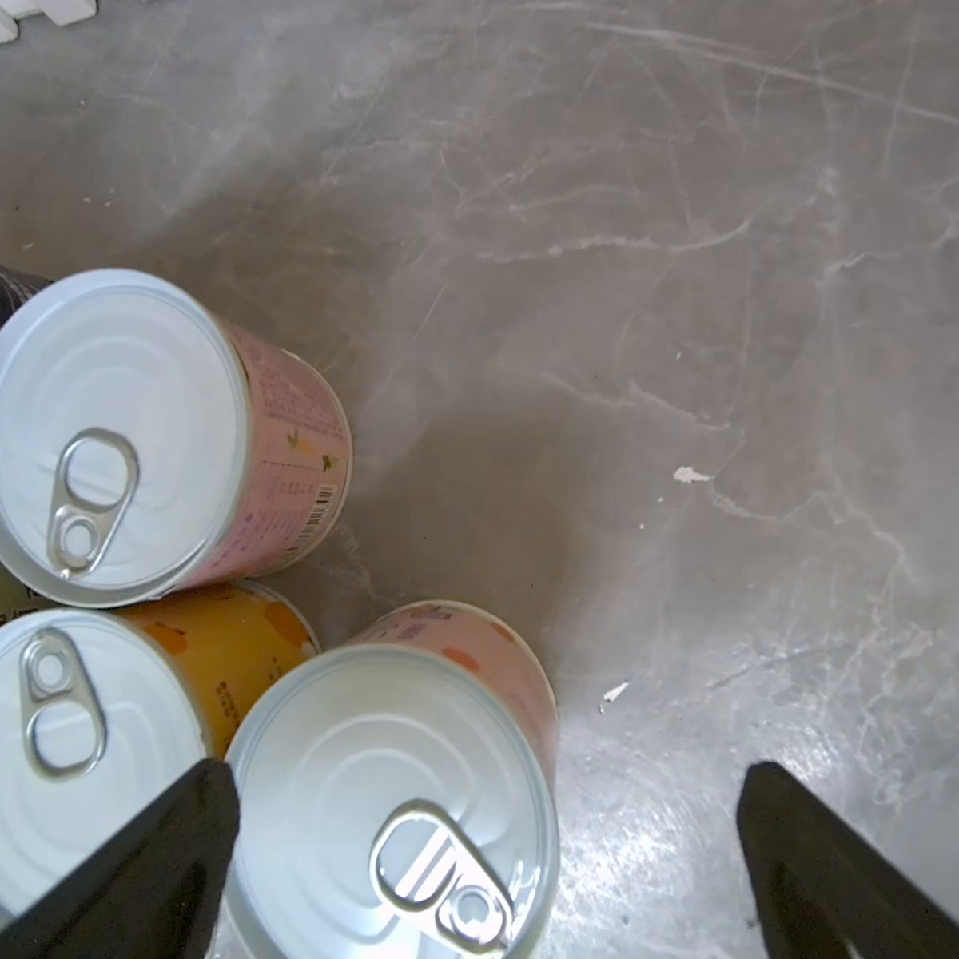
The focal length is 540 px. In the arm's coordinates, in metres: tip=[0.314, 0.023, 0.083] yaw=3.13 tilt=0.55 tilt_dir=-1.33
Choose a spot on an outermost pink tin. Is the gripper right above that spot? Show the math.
Outermost pink tin: at (391, 748)
Going straight down, the gripper lands at: (494, 748)
Gap right in the picture ≈ -0.022 m
Gap up in the picture ≈ -0.001 m
Picture right, in the arm's axes = (cos(yaw), sin(yaw)) = (cos(3.13), sin(3.13)) = (-1.000, 0.012)
Picture up, in the arm's axes = (-sin(yaw), cos(yaw)) = (-0.012, -1.000)
Move = gap right × picture right + gap up × picture up = -0.022 × (-1.000, 0.012) + (-0.001) × (-0.012, -1.000) = (0.022, 0.001) m
Target = tip + move = (0.314, 0.023) + (0.022, 0.001) = (0.336, 0.024) m
Length of the move = √(0.022² + 0.001²) = 0.022 m
Lined up (within 0.02 m)? 0.022 ≥ 0.02, so no
